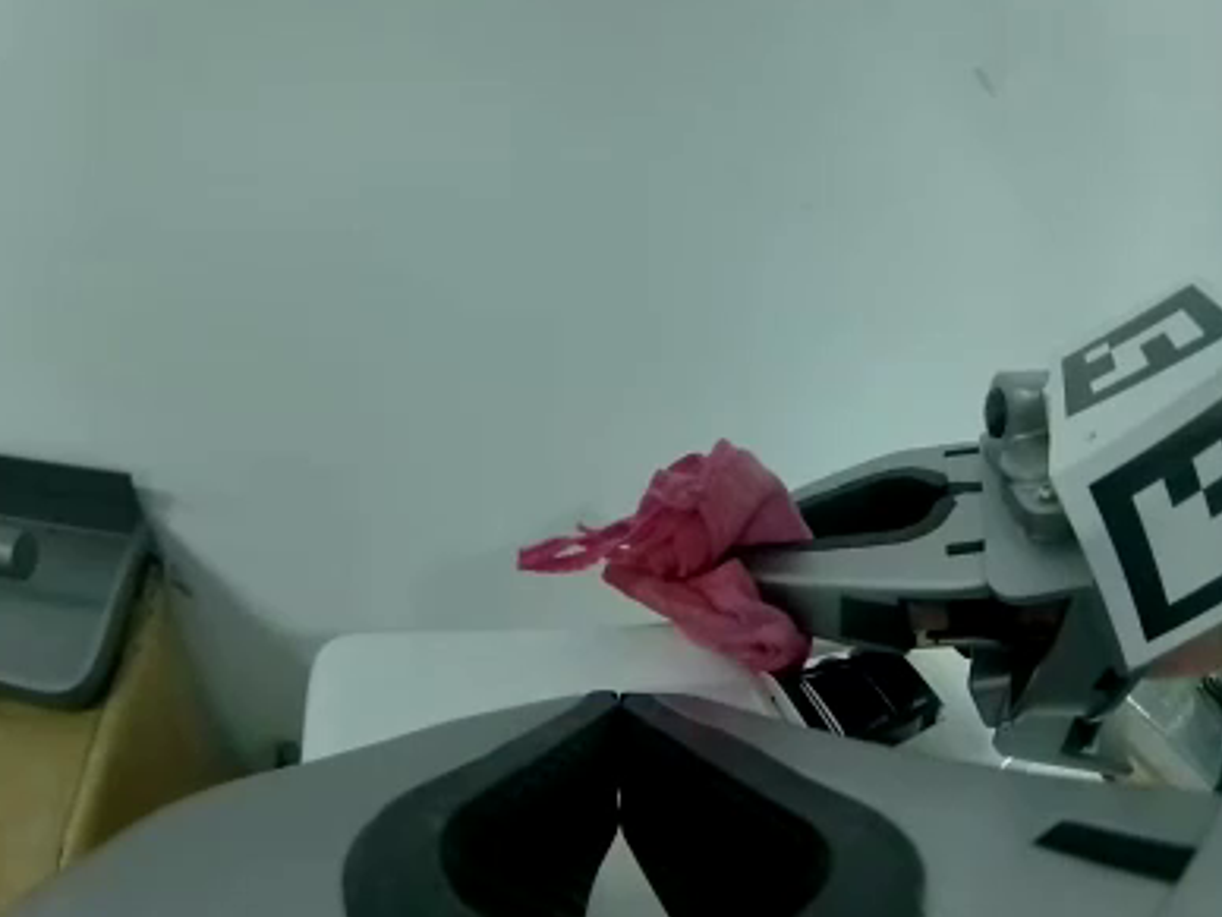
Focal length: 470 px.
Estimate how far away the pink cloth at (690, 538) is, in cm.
17.2
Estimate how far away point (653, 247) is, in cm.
20.8
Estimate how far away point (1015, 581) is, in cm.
11.5
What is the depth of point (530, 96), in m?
0.159
